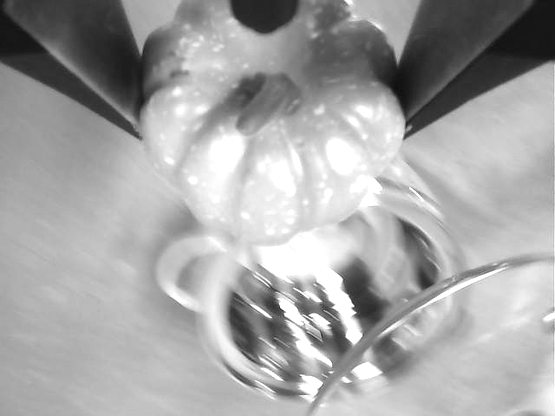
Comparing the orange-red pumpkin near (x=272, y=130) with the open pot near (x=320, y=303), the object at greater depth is the open pot.
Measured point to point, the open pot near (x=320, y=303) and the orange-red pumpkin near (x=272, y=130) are 38.7 cm apart.
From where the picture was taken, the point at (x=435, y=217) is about 31.3 cm away.
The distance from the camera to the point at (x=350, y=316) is 44.3 cm.
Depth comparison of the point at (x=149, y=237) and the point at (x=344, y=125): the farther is the point at (x=149, y=237).
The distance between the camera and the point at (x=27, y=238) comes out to 42.3 cm.
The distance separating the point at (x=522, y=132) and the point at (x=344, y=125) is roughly 43.0 cm.
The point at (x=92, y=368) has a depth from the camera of 54.0 cm.
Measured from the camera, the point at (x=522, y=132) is 43.7 cm away.
